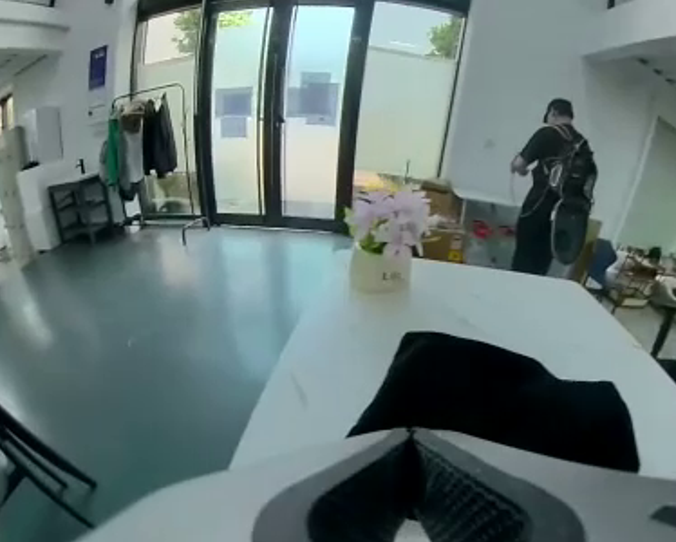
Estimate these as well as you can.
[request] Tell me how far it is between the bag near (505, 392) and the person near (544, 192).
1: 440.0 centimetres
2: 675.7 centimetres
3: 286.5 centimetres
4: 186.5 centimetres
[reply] 4
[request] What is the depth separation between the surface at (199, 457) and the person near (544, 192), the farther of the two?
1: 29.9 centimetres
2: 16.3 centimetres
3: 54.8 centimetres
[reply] 3
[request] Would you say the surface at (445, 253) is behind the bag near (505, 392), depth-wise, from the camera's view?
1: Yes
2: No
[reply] 1
